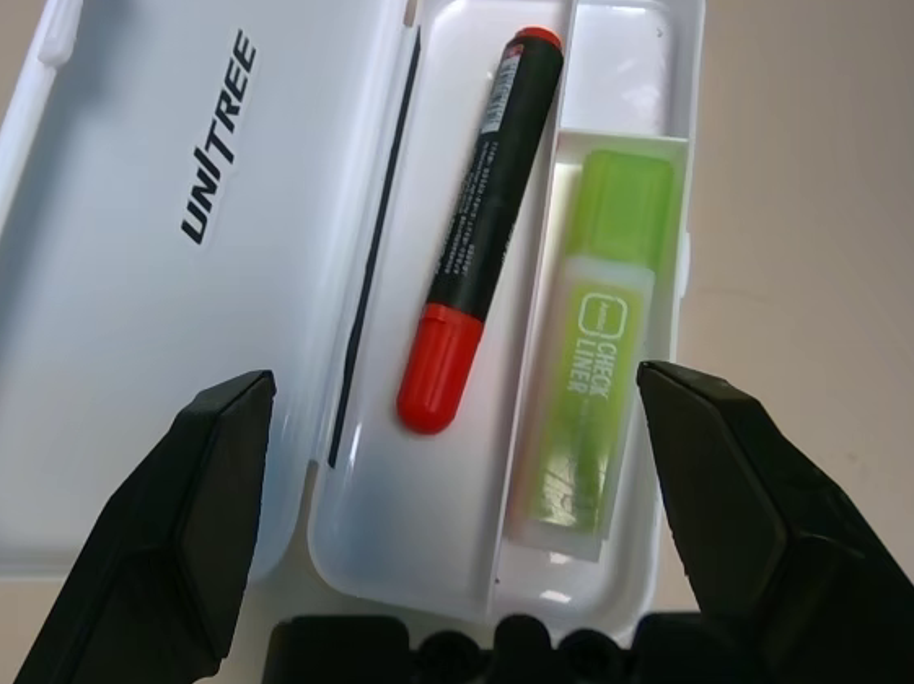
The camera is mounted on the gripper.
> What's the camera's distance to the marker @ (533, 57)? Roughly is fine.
18 cm
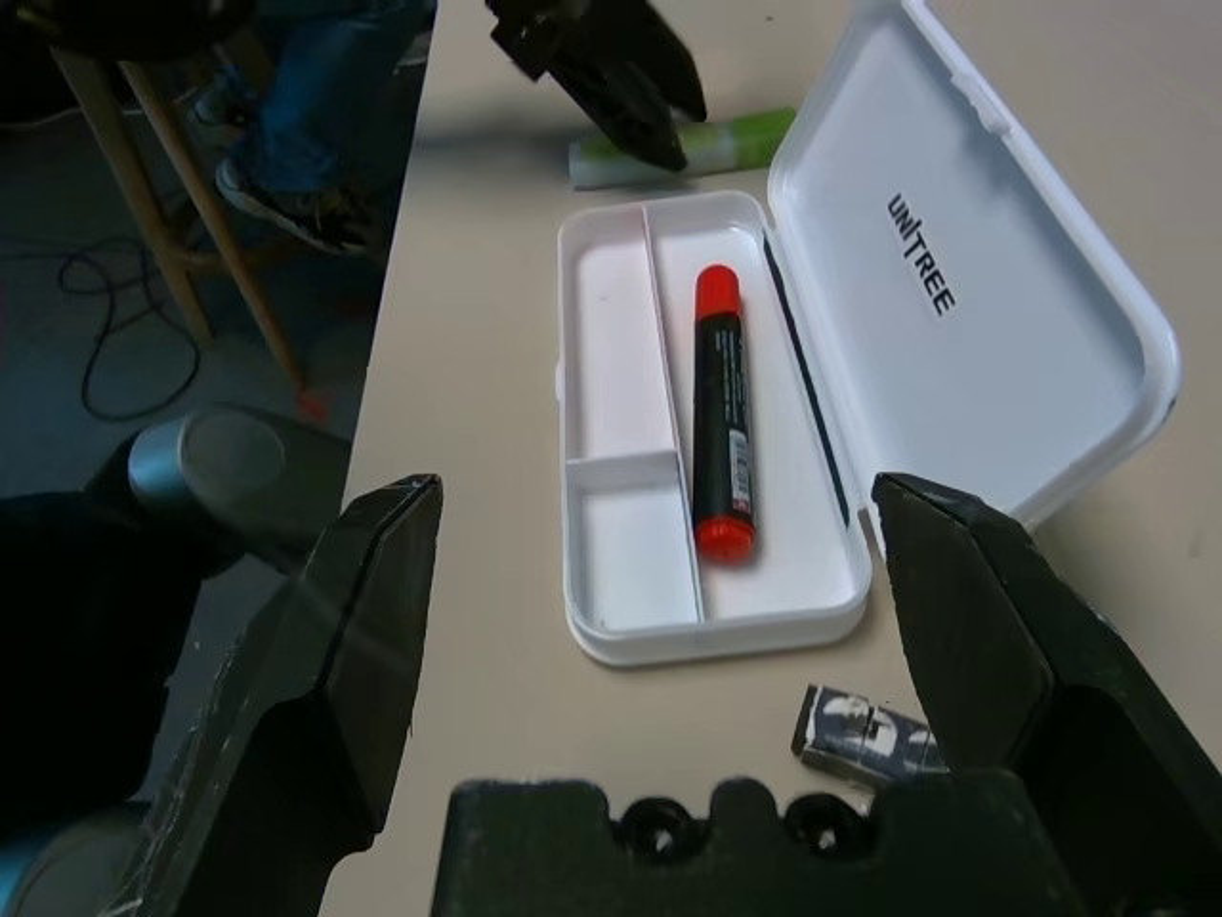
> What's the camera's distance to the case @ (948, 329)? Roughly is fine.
20 cm
